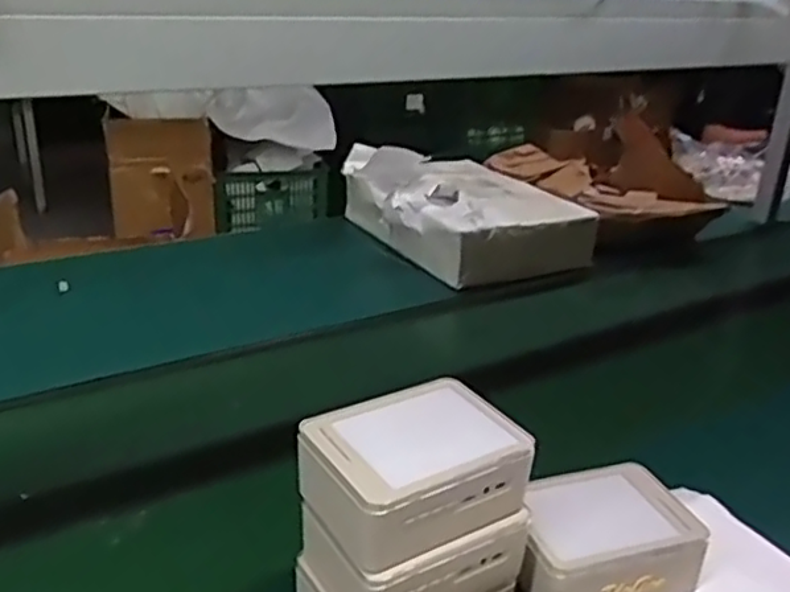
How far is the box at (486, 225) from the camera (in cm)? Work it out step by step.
Endpoints: (342, 167), (588, 265)
True size ≈ 46.2 cm
Size in the image = √((588 - 342)² + (265 - 167)²) = 265 px
Focal length ≈ 780 px
Depth = focal length × true size / size in the image = 780 × 46.2 / 265 = 136.0 cm
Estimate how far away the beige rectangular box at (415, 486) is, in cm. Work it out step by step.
Endpoints: (310, 507), (530, 434)
True size ≈ 16.4 cm
Size in the image = √((530 - 310)² + (507 - 434)²) = 232 px
Depth = focal length × true size / size in the image = 780 × 16.4 / 232 = 55.1 cm
